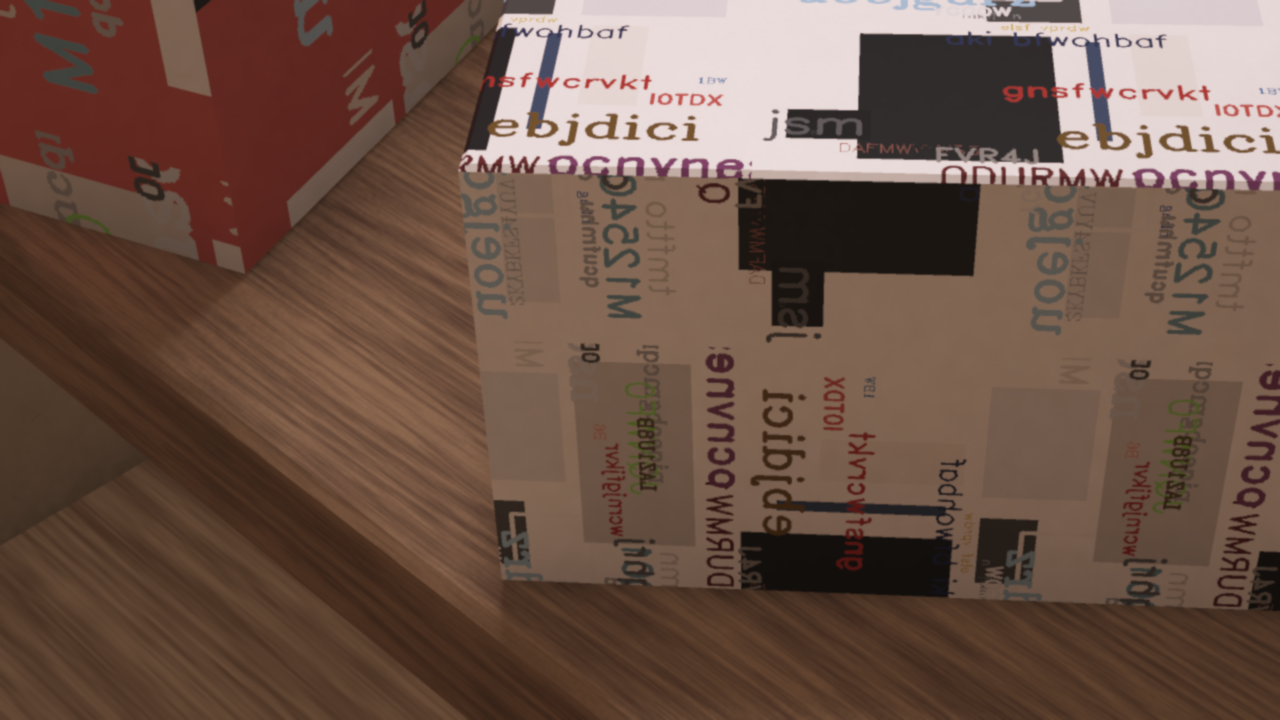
(1) The surface at (929, 467) is less than 60 centimeters from camera, true? Answer yes or no.
Solution: yes
(2) Quick one: depth of the surface at (451, 165)? No need to be exact. Use a full sentence.
Solution: Looking through the camera, the surface at (451, 165) is about 42 centimeters away.
(3) Could you tell me how far apart the surface at (38, 166) and the surface at (451, 165) really are? No need to be exact. Use a full sentence.
Solution: From the surface at (38, 166) to the surface at (451, 165) it is 8 centimeters.
(4) Estimate the camera's range to the surface at (1062, 712). No need to be exact. Use a full sentence.
Solution: From the look of it, the surface at (1062, 712) is 31 centimeters from the camera.
(5) Not the pixel distance, the real one: how far is the surface at (1062, 712) from the surface at (929, 467)? No need to be exact. Use a full sentence.
Solution: The segment joining the surface at (1062, 712) and the surface at (929, 467) has a length of 4 centimeters.
(6) The surface at (212, 567) closer than 200 centimeters to the lens? Answer yes or no.
Solution: yes
(7) What's the depth of the surface at (1089, 279) in this frame? No need to be exact. Use a full sentence.
Solution: From the lens, the surface at (1089, 279) is about 28 centimeters away.
(8) Depth reading at the surface at (38, 166)? No need to be exact. Use a full sentence.
Solution: In this image, the depth of the surface at (38, 166) is roughly 40 centimeters.
